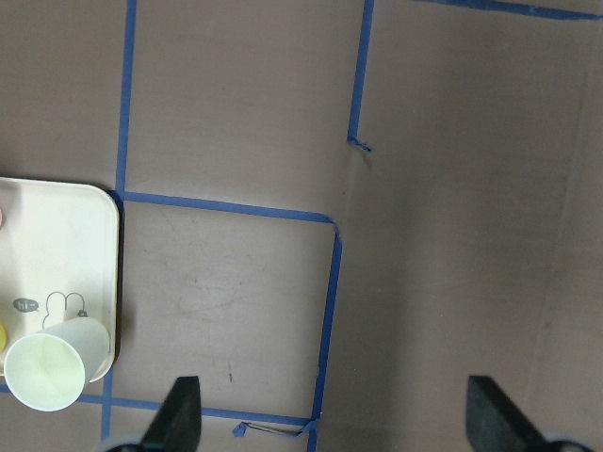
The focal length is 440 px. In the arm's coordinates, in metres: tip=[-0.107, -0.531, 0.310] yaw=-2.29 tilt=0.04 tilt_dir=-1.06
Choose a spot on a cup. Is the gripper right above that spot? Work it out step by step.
Cup: at (51, 363)
Where the gripper would land: (313, 258)
Gap right in the picture ≈ -0.285 m
Gap up in the picture ≈ -0.104 m
Picture right, in the arm's axes = (cos(yaw), sin(yaw)) = (cos(-2.29), sin(-2.29)) = (-0.659, -0.752)
Picture up, in the arm's axes = (-sin(yaw), cos(yaw)) = (0.752, -0.659)
Move = gap right * picture right + gap up * picture up = -0.285 * (-0.659, -0.752) + (-0.104) * (0.752, -0.659) = (0.110, 0.283) m
Goal = tip + move = (-0.107, -0.531) + (0.110, 0.283) = (0.003, -0.248) m
Length of the move = sqrt(0.110^2 + 0.283^2) = 0.304 m
Lined up (within 0.02 m)? 0.304 >= 0.02, so no
